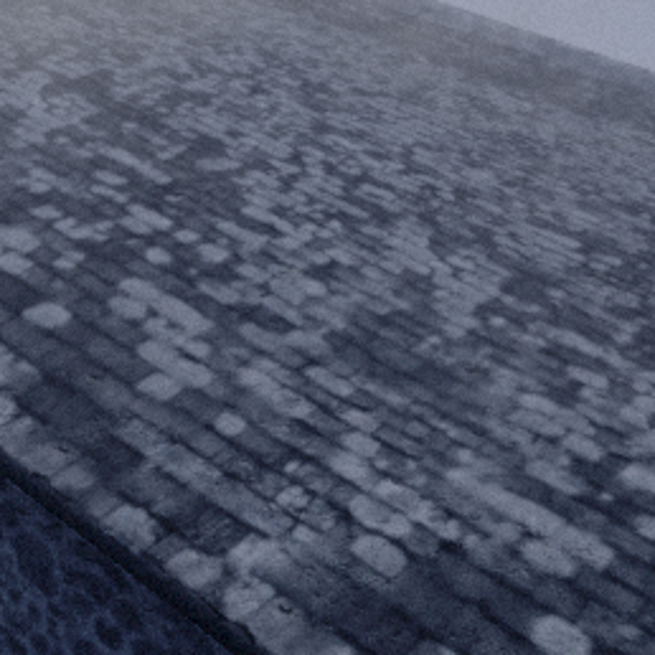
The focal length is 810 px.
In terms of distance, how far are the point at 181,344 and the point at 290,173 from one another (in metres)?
2.93

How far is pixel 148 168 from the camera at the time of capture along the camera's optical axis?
8.49m

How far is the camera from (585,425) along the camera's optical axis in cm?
564

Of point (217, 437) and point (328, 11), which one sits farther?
point (328, 11)

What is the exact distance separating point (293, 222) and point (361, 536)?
12.5 feet

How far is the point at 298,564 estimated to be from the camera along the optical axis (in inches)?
180

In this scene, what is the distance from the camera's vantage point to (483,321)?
264 inches

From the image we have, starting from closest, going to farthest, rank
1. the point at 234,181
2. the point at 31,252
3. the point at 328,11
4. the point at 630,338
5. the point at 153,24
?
the point at 630,338 → the point at 31,252 → the point at 234,181 → the point at 153,24 → the point at 328,11

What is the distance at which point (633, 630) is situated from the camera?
4.18 meters

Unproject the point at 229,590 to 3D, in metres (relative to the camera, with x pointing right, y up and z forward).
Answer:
(-0.55, -1.48, 4.41)

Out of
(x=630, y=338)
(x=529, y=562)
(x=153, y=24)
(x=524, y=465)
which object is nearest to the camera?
(x=529, y=562)

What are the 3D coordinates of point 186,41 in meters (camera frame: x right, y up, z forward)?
(-1.69, 3.41, 11.32)

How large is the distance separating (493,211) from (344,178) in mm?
1528

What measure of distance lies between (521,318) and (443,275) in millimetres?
852

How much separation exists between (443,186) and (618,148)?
248 cm

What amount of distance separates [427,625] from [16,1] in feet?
34.9

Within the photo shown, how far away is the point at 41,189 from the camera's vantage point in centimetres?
803

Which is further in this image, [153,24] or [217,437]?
[153,24]

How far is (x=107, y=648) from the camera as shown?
4.84m

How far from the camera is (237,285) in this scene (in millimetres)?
6936

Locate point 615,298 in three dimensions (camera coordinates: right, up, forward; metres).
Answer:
(2.51, 0.22, 7.06)

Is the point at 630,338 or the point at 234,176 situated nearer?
the point at 630,338

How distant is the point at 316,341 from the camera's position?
251 inches
